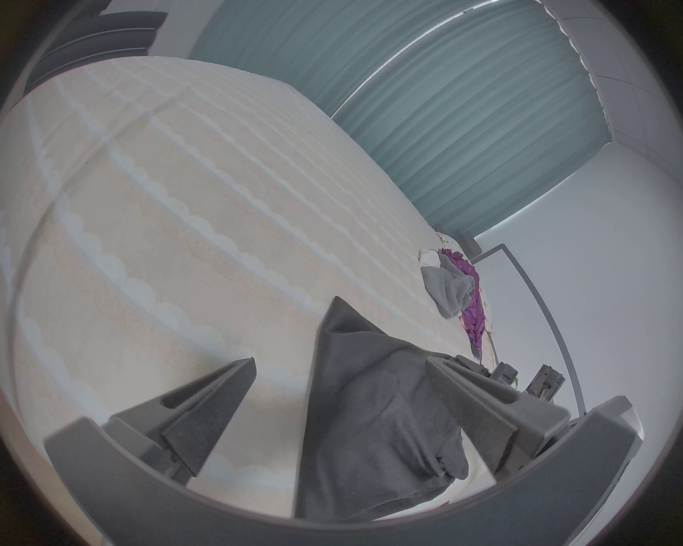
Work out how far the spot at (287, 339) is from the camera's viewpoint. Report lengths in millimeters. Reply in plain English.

Roughly 149 millimetres from the viewpoint.

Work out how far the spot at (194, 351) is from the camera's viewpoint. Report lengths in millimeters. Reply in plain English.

Roughly 95 millimetres from the viewpoint.

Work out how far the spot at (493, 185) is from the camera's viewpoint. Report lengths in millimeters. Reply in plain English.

Roughly 1247 millimetres from the viewpoint.

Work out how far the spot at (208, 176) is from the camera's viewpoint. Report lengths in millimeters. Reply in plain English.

Roughly 161 millimetres from the viewpoint.

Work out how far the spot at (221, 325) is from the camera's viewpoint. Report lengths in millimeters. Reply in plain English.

Roughly 117 millimetres from the viewpoint.

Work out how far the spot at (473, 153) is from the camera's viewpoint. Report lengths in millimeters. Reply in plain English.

Roughly 1121 millimetres from the viewpoint.

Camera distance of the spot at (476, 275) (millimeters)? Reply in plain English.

I'd say 591 millimetres.

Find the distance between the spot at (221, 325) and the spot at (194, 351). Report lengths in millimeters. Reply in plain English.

roughly 27 millimetres

